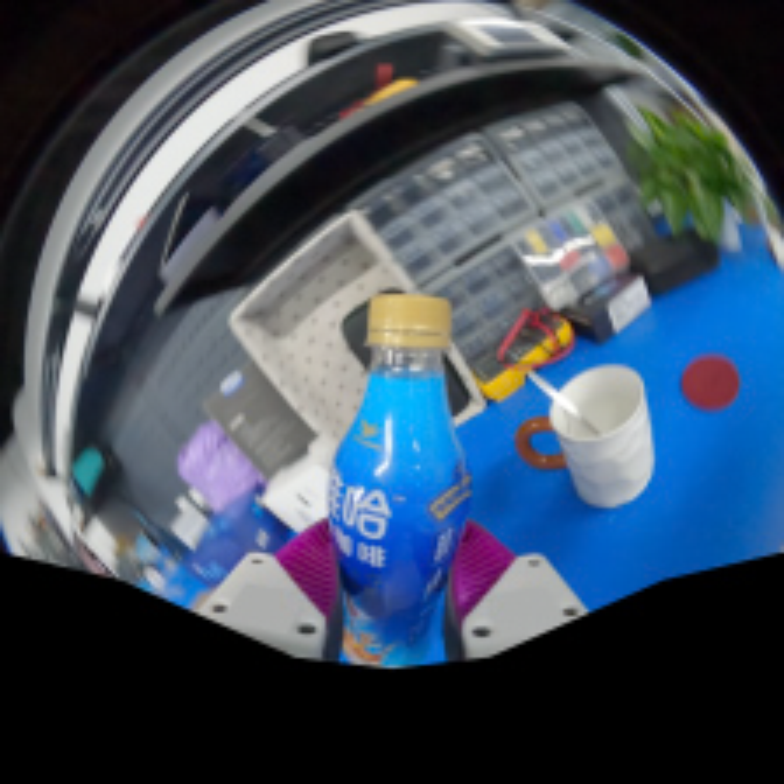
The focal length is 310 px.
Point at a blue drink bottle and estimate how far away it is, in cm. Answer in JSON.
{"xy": [400, 484], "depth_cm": 8.7}
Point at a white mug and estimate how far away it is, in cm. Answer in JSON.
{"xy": [607, 470], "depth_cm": 16.9}
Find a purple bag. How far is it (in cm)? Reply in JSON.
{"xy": [211, 460], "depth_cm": 53.4}
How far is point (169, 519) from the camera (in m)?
1.04
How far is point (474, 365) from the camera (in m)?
0.51
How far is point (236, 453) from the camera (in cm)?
53.9
